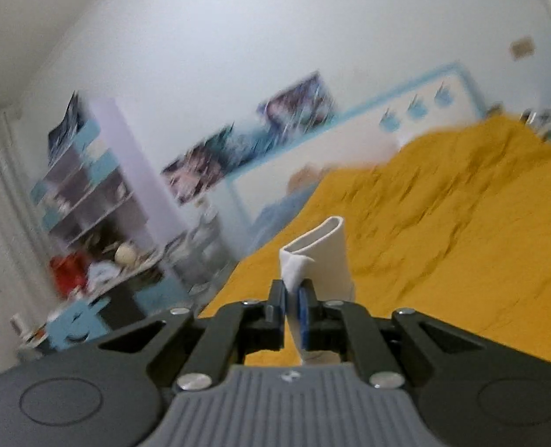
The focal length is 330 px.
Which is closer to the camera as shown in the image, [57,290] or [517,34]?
[517,34]

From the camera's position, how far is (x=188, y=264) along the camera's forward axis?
2.087m

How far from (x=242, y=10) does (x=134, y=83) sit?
95.9 cm

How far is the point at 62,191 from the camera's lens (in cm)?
234.3

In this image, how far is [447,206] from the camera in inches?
38.60

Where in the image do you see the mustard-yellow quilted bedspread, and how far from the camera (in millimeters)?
(492, 256), 661 millimeters

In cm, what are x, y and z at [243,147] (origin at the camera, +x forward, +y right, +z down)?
(205.2, -20.7, -48.6)

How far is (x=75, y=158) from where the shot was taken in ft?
7.002

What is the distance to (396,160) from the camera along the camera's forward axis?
4.644ft

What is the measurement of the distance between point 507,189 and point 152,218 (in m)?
2.067

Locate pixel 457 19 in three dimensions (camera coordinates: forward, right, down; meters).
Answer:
(1.399, 1.040, -1.175)

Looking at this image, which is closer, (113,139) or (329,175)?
(329,175)

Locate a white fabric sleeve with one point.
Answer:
[318, 254]

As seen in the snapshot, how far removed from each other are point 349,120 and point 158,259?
1445 mm

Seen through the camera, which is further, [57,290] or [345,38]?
[57,290]

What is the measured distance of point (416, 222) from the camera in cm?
108.6

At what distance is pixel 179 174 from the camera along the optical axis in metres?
2.258

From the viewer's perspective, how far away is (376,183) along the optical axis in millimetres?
1376

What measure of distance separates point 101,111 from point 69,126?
491 millimetres
